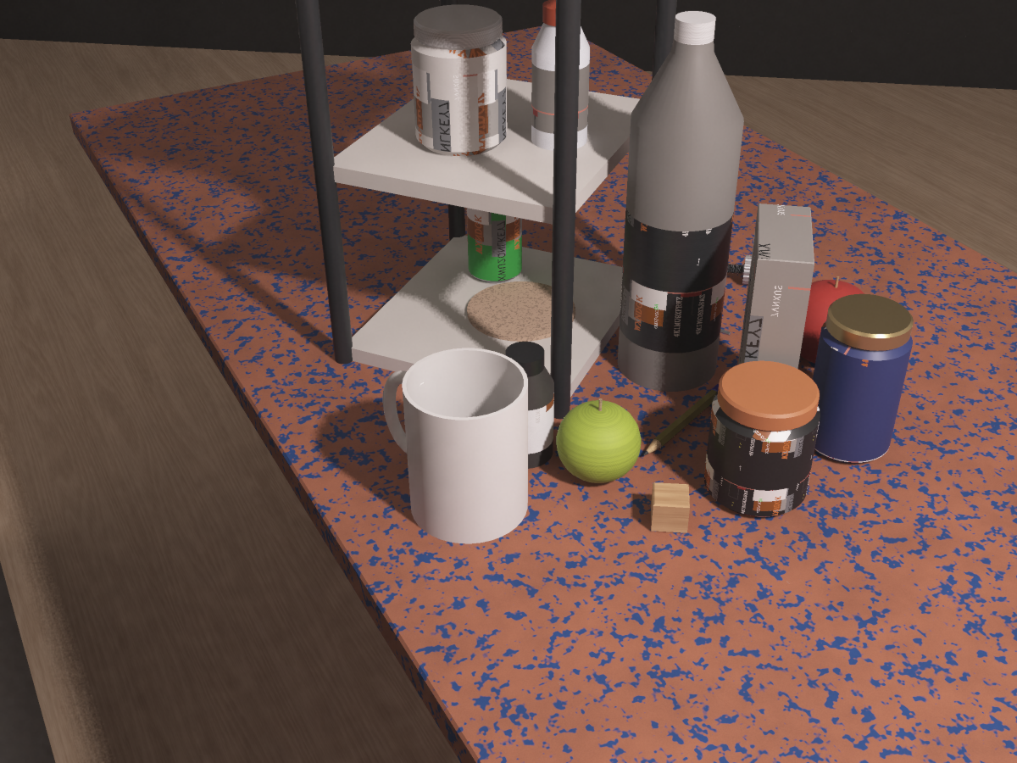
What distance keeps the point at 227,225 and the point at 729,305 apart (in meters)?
0.550

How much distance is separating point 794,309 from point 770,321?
20mm

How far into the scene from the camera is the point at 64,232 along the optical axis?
2.690m

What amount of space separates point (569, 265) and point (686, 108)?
0.147 meters

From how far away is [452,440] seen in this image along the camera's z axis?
807 mm

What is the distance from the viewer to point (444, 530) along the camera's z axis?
858mm

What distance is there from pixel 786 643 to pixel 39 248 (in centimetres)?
227.1

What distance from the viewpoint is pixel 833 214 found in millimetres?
1293

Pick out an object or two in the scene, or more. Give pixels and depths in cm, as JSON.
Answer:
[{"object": "jar", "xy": [861, 375], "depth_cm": 88.0}, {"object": "mug", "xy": [464, 453], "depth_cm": 81.3}]

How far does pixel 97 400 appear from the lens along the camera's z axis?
2.145m

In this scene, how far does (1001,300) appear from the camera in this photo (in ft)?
3.736

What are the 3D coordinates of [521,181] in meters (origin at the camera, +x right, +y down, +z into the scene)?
(0.010, -0.158, 0.927)

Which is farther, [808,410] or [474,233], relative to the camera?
[474,233]

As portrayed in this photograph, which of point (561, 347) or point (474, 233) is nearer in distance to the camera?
point (561, 347)

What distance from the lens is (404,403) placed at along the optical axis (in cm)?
82.7

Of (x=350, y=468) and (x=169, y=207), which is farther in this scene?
(x=169, y=207)

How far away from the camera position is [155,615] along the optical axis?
1.703m

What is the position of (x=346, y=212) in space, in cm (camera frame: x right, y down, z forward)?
(-18.0, -18.8, 130.5)
